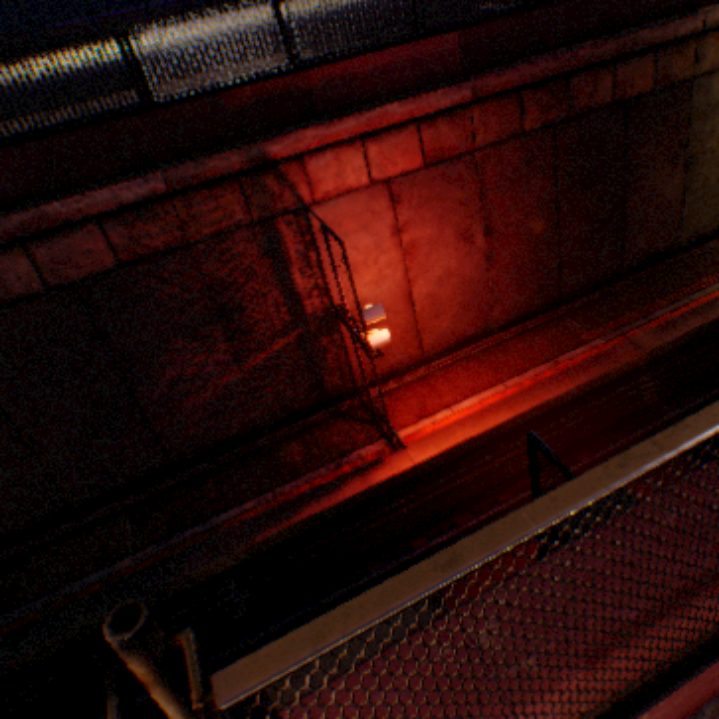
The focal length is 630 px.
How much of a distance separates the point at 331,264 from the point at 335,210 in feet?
4.34

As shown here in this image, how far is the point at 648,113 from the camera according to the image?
14.0 m

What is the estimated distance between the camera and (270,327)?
13.3 meters

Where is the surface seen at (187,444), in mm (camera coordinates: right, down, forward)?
(-3544, 1736, 13994)

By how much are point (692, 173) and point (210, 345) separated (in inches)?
499

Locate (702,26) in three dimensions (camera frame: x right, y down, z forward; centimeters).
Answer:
(773, -753, 1310)

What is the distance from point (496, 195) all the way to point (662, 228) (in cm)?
560

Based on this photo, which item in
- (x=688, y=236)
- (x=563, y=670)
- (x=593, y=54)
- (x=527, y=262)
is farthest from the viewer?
(x=688, y=236)

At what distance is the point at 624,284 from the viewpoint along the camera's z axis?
16271mm

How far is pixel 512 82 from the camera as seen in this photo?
12179 mm

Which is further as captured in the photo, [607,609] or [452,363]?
[452,363]

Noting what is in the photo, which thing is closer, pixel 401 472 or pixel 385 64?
pixel 385 64

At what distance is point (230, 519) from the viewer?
42.5ft

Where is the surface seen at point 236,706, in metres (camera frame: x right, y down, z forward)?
(-0.22, 0.65, 1.28)

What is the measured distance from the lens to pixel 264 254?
12.5 m

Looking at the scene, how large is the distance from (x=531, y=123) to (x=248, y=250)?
6526 mm

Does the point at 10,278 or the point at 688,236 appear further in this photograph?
the point at 688,236

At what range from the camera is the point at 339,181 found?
12.2 metres

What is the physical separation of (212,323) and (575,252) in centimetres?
884

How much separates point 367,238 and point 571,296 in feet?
20.2

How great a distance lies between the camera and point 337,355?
1425cm

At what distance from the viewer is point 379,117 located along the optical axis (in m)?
11.6

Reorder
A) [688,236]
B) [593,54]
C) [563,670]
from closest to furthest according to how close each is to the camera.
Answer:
1. [563,670]
2. [593,54]
3. [688,236]
